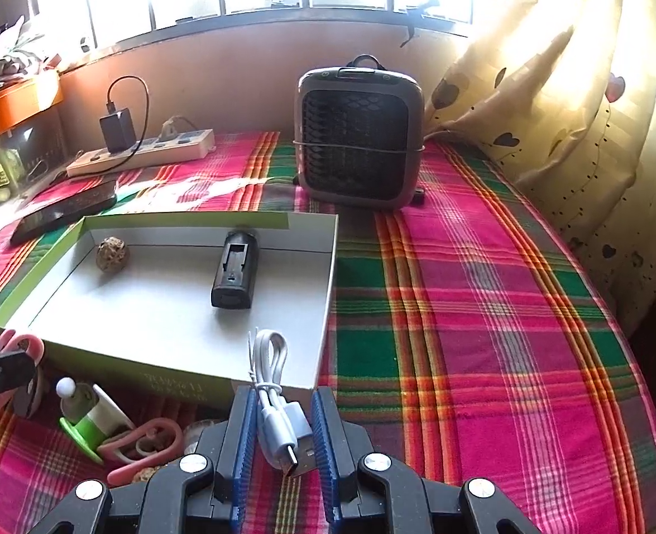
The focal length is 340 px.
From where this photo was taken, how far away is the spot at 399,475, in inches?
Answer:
2.8 in
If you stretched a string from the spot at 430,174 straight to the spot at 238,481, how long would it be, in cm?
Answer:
42.2 cm
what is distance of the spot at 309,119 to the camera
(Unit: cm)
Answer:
28.8 cm
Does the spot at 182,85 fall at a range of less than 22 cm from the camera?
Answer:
no
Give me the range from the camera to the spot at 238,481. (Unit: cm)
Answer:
6.5 cm
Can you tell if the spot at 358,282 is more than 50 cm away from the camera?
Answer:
no
